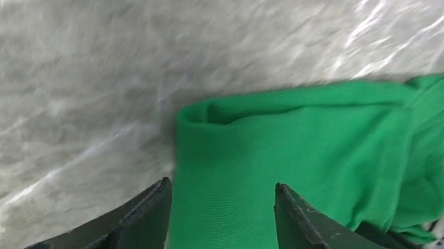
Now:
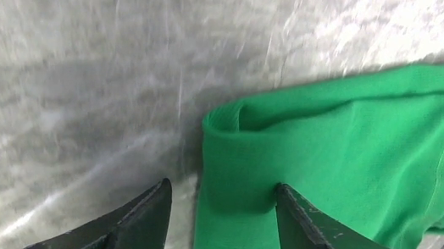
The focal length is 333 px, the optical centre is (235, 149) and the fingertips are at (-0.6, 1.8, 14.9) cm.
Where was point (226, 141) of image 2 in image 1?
[197, 131]
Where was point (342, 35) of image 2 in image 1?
[290, 53]
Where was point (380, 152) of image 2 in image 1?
[328, 149]
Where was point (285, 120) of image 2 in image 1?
[246, 117]
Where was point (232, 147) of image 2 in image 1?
[202, 136]
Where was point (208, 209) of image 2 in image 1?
[183, 190]
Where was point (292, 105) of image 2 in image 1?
[252, 106]
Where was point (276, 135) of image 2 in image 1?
[239, 128]
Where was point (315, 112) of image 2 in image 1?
[271, 112]
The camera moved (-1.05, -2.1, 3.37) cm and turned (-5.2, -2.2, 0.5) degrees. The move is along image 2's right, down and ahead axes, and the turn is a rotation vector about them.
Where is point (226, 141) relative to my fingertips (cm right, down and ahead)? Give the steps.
Same point in image 1: (197, 131)
Lens distortion: small
Corrected for the turn = (197, 131) rotated by (5.2, 2.2, -0.5) degrees = (209, 101)
Shift in y = 101 − 141 = -40 px
Pixels from centre = 101 − 149 = -48 px
Depth = (focal length × move down − pixels from centre × move ahead) ÷ shift = (333 × (-2.1) − (-48) × 3.37) ÷ (-40) = (-699.3 − (-161.76)) ÷ (-40) = -537.54 ÷ (-40) = 13.4 cm
Right of the camera = (x − centre x) × depth ÷ focal length = (226 − 235) × 13.4 ÷ 333 = -0.4 cm
Down from the camera = (y − centre y) × depth ÷ focal length = (141 − 149) × 13.4 ÷ 333 = -0.3 cm
Offset = (right, down, depth) − fingertips = (-0.4, -0.3, 13.4) − (-0.6, 1.8, 14.9) = (0.2, -2.1, -1.5) cm
Would closing now pinch that exact spot? no
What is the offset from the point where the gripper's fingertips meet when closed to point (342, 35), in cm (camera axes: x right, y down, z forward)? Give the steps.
Same point in image 1: (290, 53)
Lens distortion: small
Corrected for the turn = (290, 53) rotated by (5.2, 2.2, -0.5) degrees = (304, 18)
Shift in x = 304 − 342 = -38 px
Pixels from centre = 304 − 235 = 69 px
Depth = (focal length × move right − pixels from centre × move ahead) ÷ shift = (333 × (-1.05) − 69 × 3.37) ÷ (-38) = (-349.65 − 232.53) ÷ (-38) = -582.18 ÷ (-38) = 15.3 cm
Right of the camera = (x − centre x) × depth ÷ focal length = (342 − 235) × 15.3 ÷ 333 = 4.9 cm
Down from the camera = (y − centre y) × depth ÷ focal length = (35 − 149) × 15.3 ÷ 333 = -5.2 cm
Offset = (right, down, depth) − fingertips = (4.9, -5.2, 15.3) − (-0.6, 1.8, 14.9) = (5.5, -7.0, 0.4) cm
Would closing now pinch that exact spot? no
